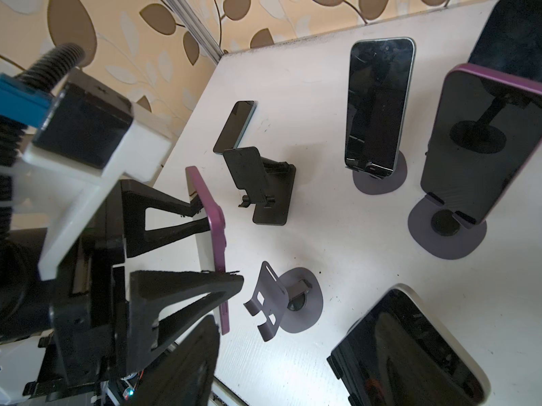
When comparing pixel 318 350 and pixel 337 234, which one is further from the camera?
pixel 337 234

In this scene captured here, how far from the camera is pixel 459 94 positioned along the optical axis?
152 mm

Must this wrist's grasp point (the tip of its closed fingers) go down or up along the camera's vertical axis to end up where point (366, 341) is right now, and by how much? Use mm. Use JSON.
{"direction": "down", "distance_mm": 60}

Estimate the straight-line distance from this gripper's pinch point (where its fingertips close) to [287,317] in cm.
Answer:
27.2

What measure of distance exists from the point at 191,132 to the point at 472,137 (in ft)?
2.167

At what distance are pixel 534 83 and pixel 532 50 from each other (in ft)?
0.371

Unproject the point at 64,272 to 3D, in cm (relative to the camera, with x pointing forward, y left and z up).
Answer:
(14.1, 11.4, -3.6)

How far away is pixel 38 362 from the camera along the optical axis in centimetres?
34.5

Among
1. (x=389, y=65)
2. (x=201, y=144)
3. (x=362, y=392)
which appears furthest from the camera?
(x=201, y=144)

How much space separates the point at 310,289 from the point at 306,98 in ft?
1.216

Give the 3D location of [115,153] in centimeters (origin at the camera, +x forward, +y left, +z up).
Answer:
(12.8, 8.0, 2.5)

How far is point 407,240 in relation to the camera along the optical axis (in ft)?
0.965

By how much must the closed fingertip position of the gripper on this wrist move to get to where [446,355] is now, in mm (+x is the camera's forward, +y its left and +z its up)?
(34, -97, -38)

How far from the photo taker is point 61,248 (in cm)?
13.6

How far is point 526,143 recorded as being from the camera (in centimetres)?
13.4

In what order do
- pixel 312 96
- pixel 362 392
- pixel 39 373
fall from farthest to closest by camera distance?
1. pixel 312 96
2. pixel 39 373
3. pixel 362 392

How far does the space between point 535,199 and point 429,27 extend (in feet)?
1.141

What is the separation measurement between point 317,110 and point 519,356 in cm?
44.2

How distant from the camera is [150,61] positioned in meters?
0.663

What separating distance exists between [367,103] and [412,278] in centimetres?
21.4

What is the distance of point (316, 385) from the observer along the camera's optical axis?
292mm

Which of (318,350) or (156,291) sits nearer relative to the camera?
(156,291)

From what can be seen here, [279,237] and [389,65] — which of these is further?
[279,237]

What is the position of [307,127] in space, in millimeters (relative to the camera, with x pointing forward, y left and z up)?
(462, -77, 145)

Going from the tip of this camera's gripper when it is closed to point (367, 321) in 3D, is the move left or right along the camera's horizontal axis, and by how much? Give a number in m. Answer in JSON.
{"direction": "right", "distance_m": 0.068}

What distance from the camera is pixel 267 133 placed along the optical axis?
1.698 ft

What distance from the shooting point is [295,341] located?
326 mm
